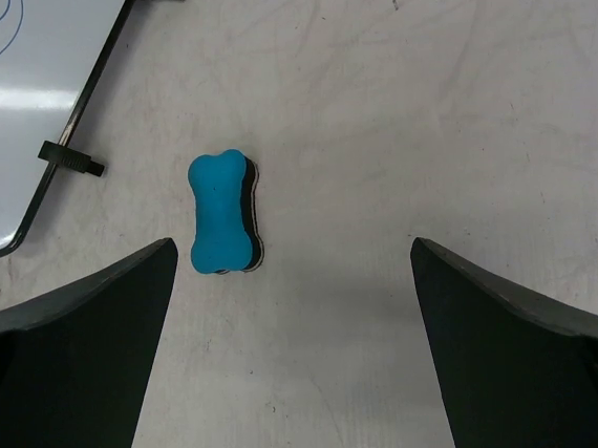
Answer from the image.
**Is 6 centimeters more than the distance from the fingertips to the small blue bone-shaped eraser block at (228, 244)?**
no

